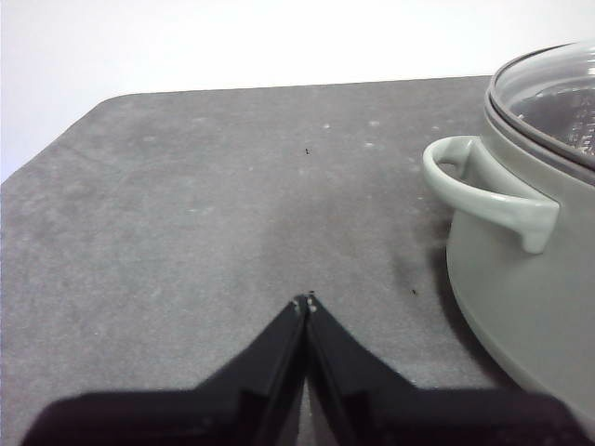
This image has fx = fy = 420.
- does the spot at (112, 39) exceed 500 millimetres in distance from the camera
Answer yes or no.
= yes
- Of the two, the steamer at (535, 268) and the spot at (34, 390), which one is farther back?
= spot at (34, 390)
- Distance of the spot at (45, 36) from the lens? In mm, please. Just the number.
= 691
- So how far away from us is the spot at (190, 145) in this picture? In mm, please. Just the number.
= 534
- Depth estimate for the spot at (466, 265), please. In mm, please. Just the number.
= 238
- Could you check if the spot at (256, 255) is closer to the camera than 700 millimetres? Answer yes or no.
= yes
